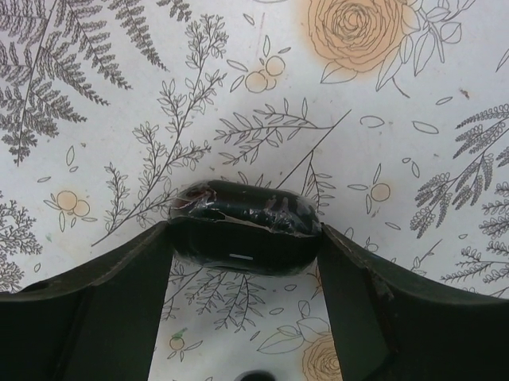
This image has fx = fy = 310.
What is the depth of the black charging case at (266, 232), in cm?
12.9
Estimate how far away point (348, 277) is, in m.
0.104
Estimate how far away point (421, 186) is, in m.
0.147
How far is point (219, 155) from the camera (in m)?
0.143
